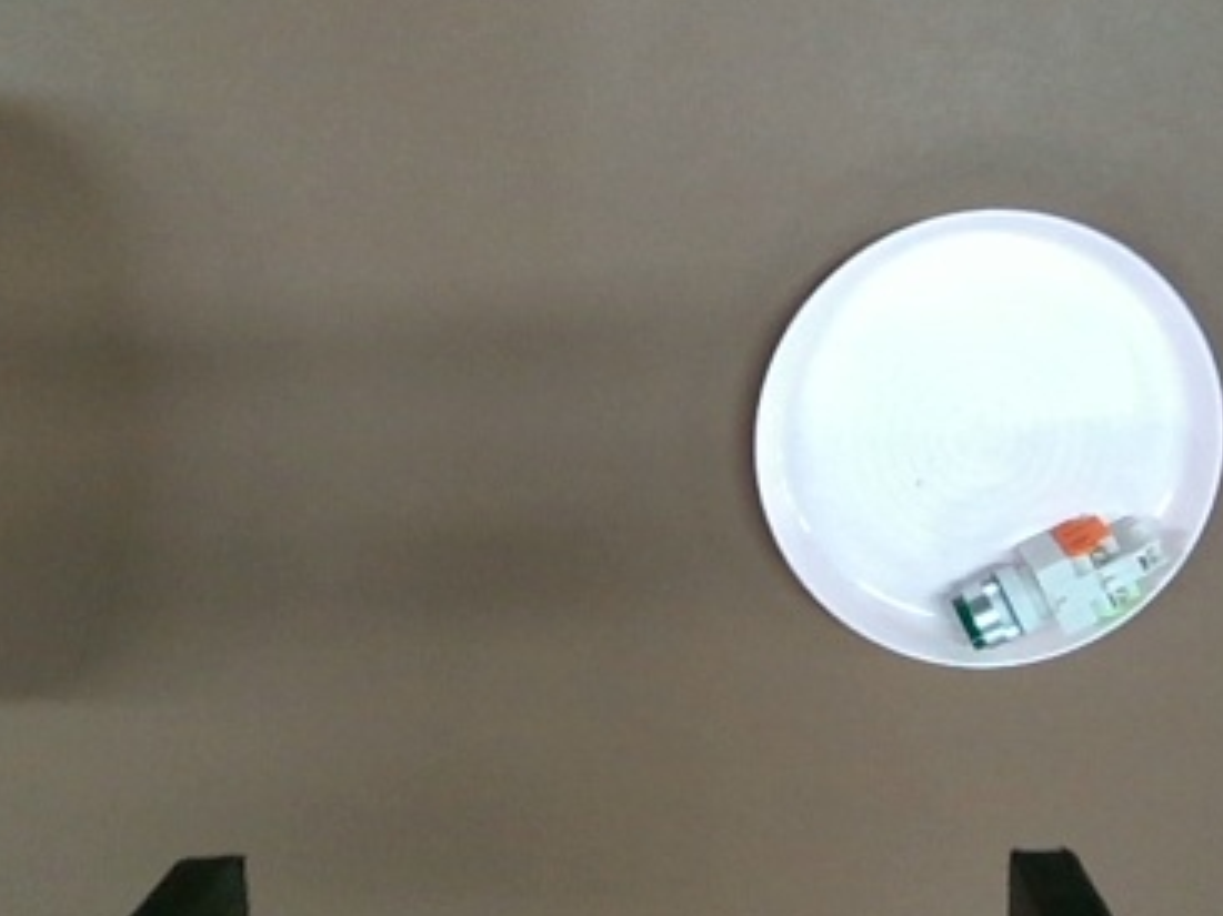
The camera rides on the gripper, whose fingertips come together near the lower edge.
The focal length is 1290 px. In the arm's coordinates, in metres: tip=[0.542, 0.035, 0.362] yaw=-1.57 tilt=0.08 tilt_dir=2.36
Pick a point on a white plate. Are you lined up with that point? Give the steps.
White plate: at (991, 378)
Spot straight below the gripper: (727, 401)
Offset right in the image ~ 0.106 m
Offset up in the image ~ 0.008 m
Image right, in the arm's axes = (cos(yaw), sin(yaw)) = (cos(-1.57), sin(-1.57)) = (0.001, -1.000)
Image up, in the arm's axes = (-sin(yaw), cos(yaw)) = (1.000, 0.001)
Move = offset right * image right + offset up * image up = 0.106 * (0.001, -1.000) + 0.008 * (1.000, 0.001) = (0.008, -0.106) m
Goal = tip + move = (0.542, 0.035) + (0.008, -0.106) = (0.550, -0.071) m
Distance to move = sqrt(0.008**2 + (-0.106)**2) = 0.106 m
Lined up (within 0.02 m)? 0.106 >= 0.02, so no
